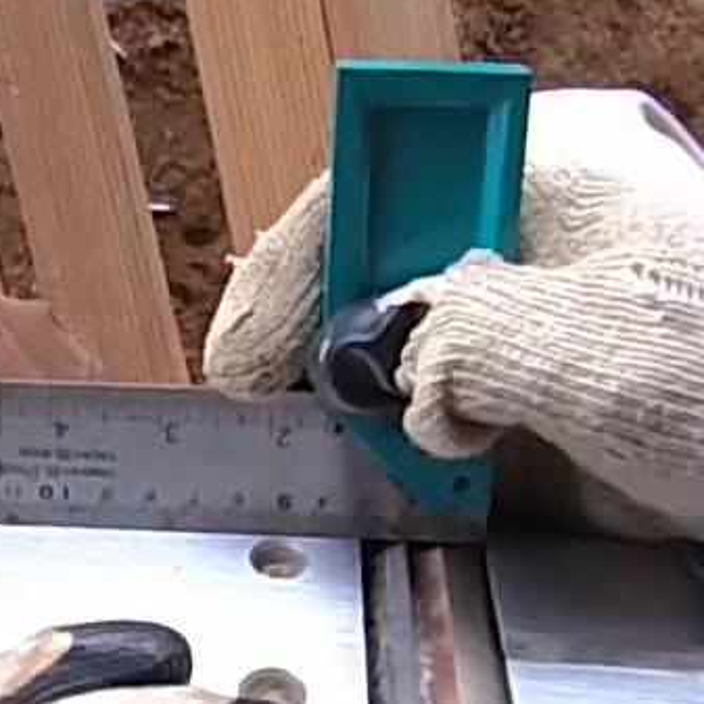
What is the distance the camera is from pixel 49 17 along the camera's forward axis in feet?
1.996

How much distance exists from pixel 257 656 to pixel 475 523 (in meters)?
0.064

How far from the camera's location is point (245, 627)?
25.8cm

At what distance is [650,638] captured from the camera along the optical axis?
275 millimetres

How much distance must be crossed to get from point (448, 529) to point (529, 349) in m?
0.066

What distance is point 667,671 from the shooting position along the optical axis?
0.264 m

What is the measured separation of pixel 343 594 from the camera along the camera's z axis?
0.270 m

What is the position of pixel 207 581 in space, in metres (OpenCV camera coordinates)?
(-0.032, 0.050, 0.269)

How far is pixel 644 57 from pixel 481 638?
5.180 ft

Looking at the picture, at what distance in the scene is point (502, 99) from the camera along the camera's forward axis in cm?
24.6

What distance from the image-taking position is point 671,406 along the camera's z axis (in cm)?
23.9

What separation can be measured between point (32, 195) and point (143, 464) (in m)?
0.386

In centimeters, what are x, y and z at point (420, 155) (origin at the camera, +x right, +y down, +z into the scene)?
(1.4, -4.1, 25.2)

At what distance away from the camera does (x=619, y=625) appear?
0.278m

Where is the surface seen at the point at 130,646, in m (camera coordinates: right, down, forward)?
(-0.040, 0.053, 0.220)

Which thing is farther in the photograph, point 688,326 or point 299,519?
point 299,519

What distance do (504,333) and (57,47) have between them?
1.464 ft

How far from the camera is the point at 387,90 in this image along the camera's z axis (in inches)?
9.58

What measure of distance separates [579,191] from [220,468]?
10.2cm
